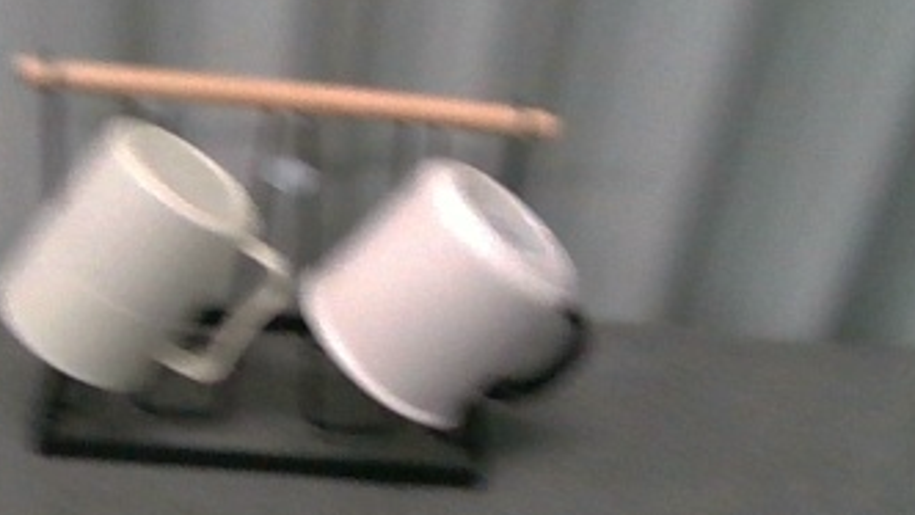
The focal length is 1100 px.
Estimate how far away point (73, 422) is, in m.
0.547
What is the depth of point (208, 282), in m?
0.480
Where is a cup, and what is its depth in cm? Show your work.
Position in the image: (442, 307)
Opposite edges: (365, 390), (540, 223)
Size in pixels = sqrt((540 - 365)^2 + (390 - 223)^2) = 242 px
True size ≈ 11.0 cm
Distance from the camera = focal length * true size / size in pixels = 1100 * 11.0 / 242 = 50.0 cm
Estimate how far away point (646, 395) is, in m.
0.637
